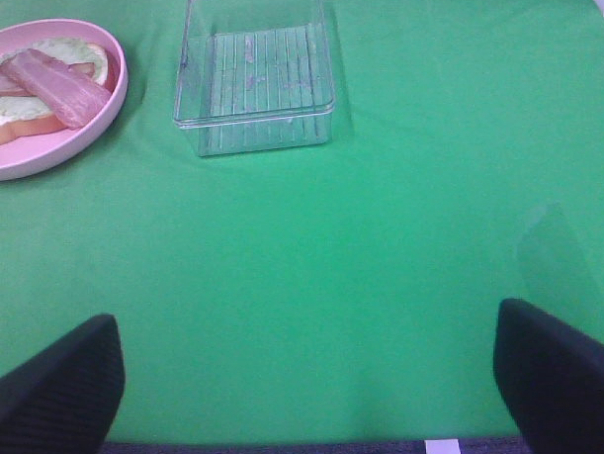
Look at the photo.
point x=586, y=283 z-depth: 13.3 in.
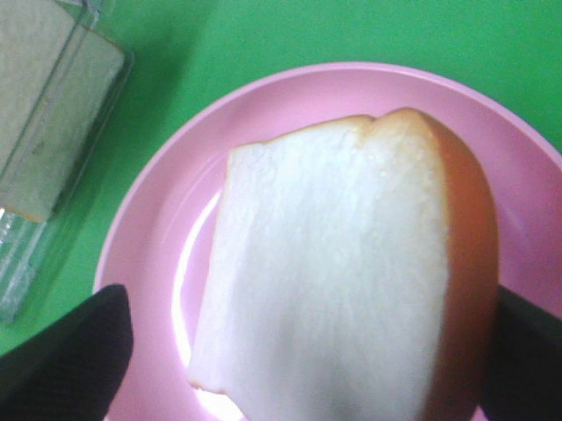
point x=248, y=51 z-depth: 9.3 in.
